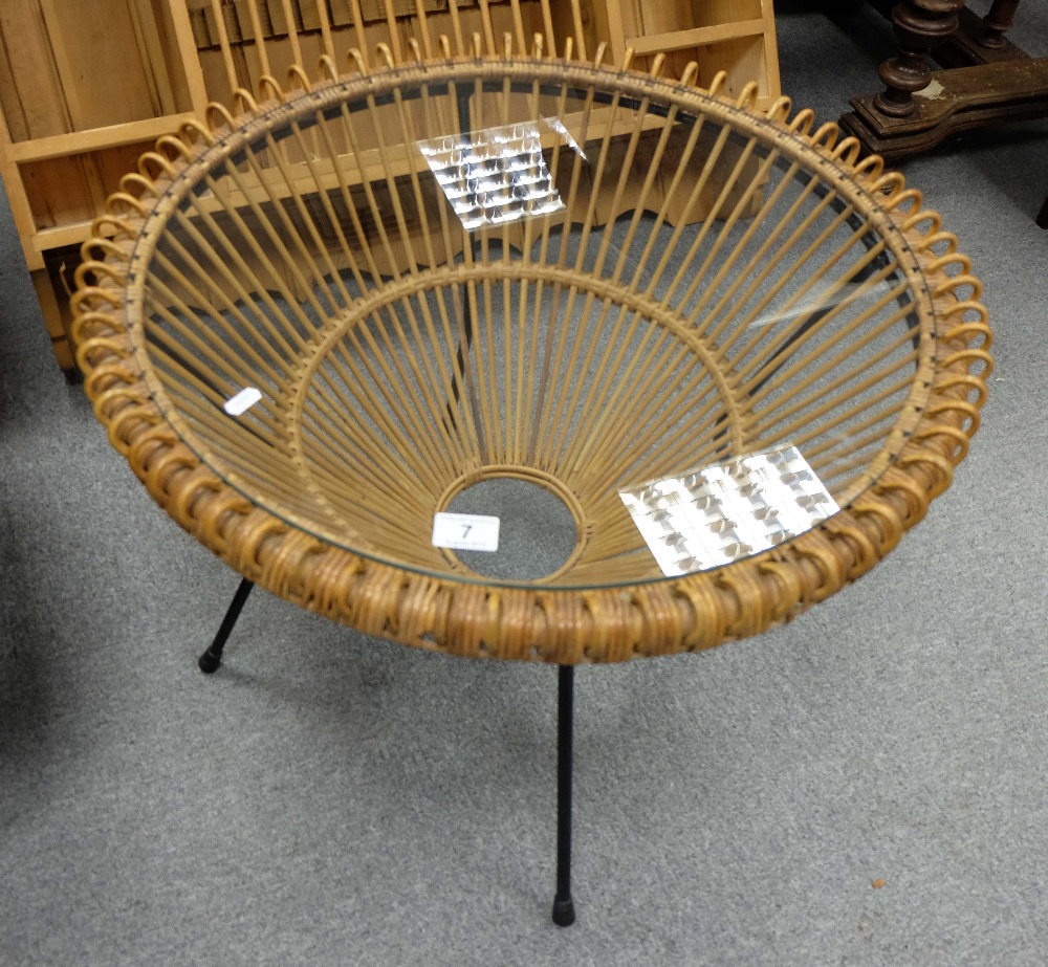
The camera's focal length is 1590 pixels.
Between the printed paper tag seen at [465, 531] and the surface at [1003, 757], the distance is sixty-five centimetres.
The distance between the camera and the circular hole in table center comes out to one hundred forty-five centimetres.
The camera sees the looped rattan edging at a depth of one hundred ten centimetres.
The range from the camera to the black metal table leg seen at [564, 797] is one hundred thirty-six centimetres.
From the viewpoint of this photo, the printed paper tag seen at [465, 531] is one hundred twenty-five centimetres away.
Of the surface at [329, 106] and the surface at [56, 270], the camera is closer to the surface at [329, 106].
